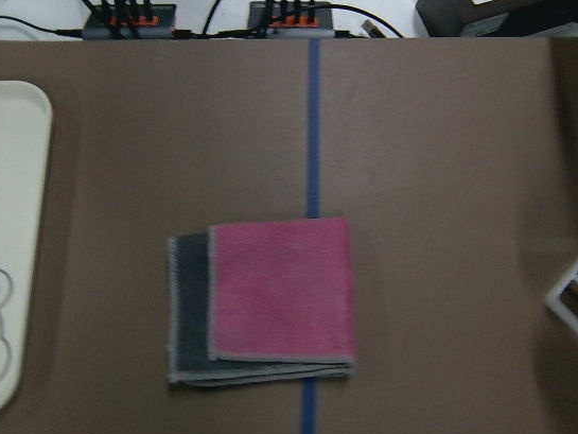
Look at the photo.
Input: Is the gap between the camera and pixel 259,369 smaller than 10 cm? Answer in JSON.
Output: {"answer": false}
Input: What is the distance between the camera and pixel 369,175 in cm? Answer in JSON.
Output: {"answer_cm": 41}
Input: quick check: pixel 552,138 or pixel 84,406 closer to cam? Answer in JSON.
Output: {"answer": "pixel 84,406"}
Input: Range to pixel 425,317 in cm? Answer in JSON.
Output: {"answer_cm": 38}
